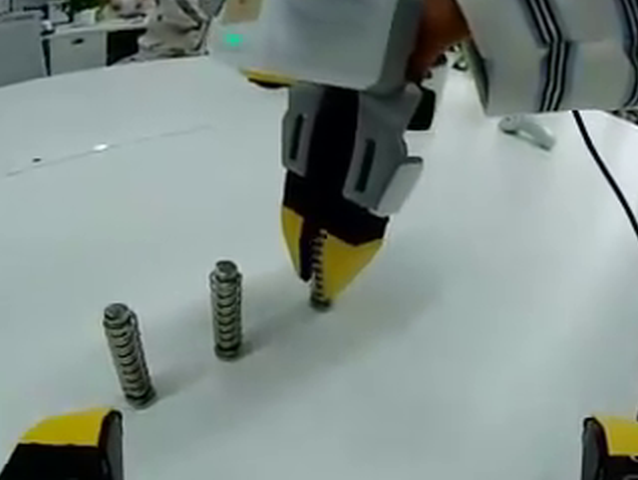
Prompt: What is the distance between the camera and the point at (528, 41)? Use a full sentence.
Response: Relative to the camera, the point at (528, 41) sits at a depth of 6.4 inches.

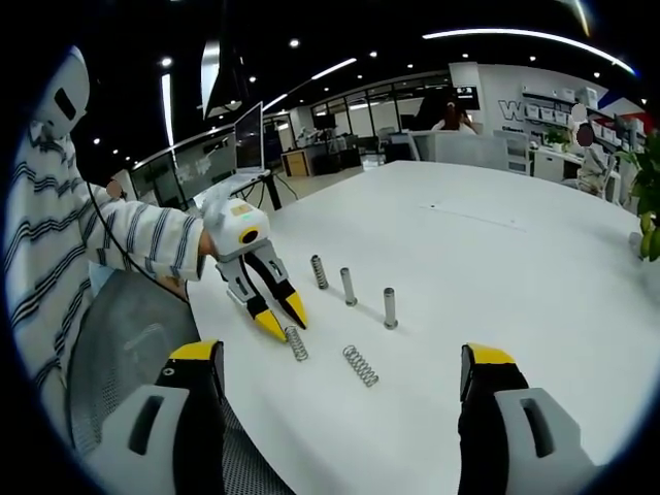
Prompt: What is the distance between the camera and the point at (384, 151)? Use a full sentence.
Response: Relative to the camera, the point at (384, 151) sits at a depth of 174.2 inches.

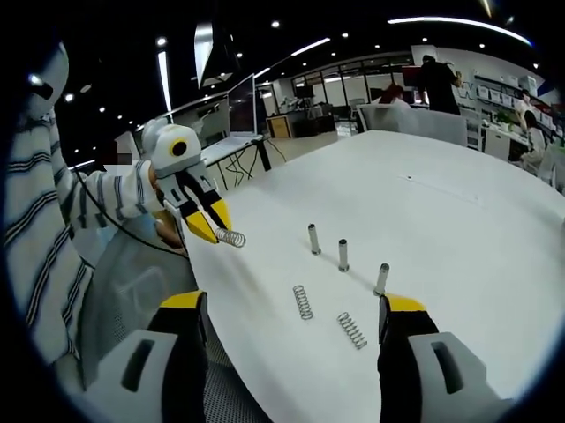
Prompt: What is the distance between the camera and the point at (304, 202)? Use a full sentence.
Response: Relative to the camera, the point at (304, 202) sits at a depth of 18.6 inches.

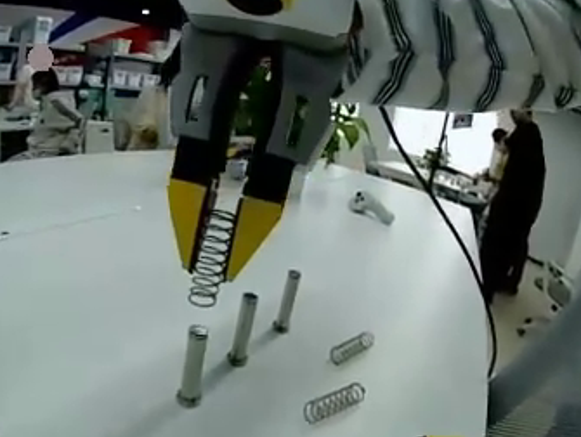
Prompt: What is the distance between the camera and the point at (80, 16)? Use a full sentence.
Response: Relative to the camera, the point at (80, 16) sits at a depth of 183.7 inches.

